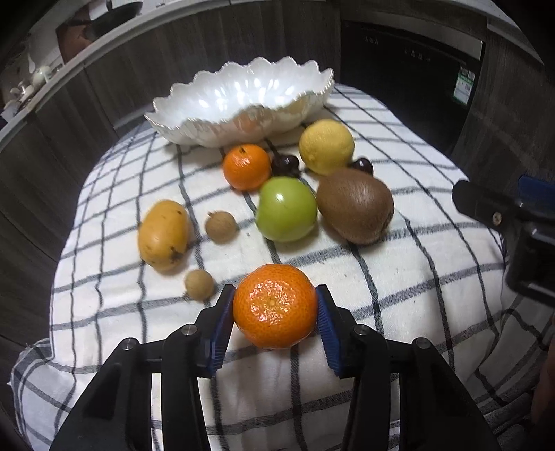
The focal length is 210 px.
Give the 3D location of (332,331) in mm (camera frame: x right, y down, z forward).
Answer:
(23, 38, 76)

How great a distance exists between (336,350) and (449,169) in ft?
0.948

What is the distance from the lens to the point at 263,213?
0.477 feet

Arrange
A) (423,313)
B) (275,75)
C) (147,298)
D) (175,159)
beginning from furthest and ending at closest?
1. (275,75)
2. (175,159)
3. (147,298)
4. (423,313)

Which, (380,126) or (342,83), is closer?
(380,126)

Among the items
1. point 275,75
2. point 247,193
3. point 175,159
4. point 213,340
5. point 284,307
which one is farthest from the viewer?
point 275,75

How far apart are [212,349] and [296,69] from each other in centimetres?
41.9

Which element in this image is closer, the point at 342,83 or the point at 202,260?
the point at 202,260

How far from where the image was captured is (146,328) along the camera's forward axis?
139 mm

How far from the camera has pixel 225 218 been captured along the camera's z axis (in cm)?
16.8

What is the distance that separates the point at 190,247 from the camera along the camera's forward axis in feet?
0.589

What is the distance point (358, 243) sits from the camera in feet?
0.541

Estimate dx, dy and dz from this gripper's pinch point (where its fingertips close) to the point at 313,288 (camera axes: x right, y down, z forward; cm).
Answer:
(2.0, -0.7, -2.2)

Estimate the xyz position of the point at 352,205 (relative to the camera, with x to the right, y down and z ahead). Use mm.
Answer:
(52, -20, 135)

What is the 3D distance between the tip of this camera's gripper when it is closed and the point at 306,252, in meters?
0.048

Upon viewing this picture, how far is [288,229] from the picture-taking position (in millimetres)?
145

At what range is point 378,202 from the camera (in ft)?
0.432

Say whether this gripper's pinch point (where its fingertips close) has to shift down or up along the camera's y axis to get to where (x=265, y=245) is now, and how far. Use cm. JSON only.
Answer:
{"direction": "up", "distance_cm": 2.7}

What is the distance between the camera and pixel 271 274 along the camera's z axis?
105mm

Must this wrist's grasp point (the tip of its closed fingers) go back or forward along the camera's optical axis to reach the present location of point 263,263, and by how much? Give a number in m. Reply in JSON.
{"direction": "forward", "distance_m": 0.034}

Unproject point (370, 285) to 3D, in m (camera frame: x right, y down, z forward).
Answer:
(0.071, 0.037, 0.145)

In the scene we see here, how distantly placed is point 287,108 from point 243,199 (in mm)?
107

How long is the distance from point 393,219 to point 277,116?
15.6cm

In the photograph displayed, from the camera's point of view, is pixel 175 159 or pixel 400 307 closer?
pixel 400 307

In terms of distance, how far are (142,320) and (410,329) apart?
20.9 cm

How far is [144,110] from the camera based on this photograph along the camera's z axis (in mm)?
636

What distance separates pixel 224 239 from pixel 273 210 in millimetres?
54
